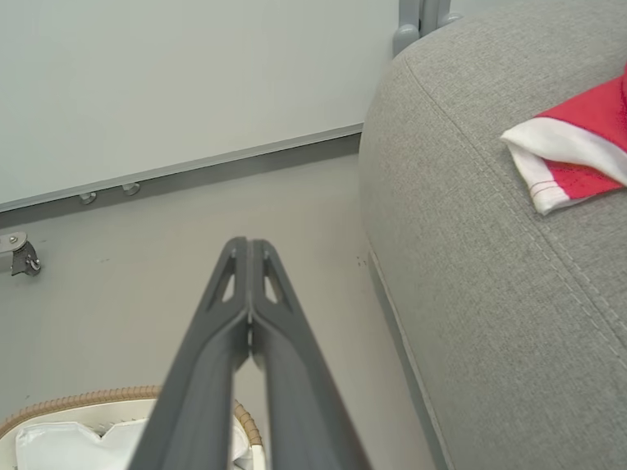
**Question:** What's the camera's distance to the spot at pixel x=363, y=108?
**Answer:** 77.7 cm

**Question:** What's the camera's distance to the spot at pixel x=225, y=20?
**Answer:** 62.3 cm

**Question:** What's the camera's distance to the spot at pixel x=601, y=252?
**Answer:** 21.8 cm

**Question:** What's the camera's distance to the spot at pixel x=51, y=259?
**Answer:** 77.3 cm

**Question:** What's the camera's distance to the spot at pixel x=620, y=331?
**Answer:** 19.8 cm

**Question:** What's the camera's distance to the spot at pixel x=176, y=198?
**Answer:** 86.0 cm

